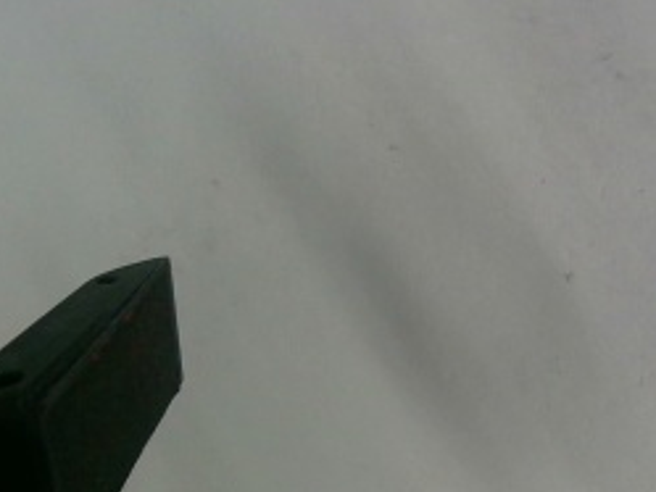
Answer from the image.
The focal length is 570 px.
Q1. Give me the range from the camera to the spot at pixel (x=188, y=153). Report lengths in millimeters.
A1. ~163 millimeters

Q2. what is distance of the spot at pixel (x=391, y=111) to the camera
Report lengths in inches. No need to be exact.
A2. ~6 inches

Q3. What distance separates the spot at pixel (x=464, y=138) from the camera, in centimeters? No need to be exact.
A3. ~15 centimeters

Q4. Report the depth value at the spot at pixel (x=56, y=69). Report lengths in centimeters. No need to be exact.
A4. ~17 centimeters

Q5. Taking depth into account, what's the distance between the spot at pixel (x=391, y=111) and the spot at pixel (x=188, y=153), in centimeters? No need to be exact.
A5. ~6 centimeters

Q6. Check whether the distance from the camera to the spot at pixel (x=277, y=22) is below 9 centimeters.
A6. No

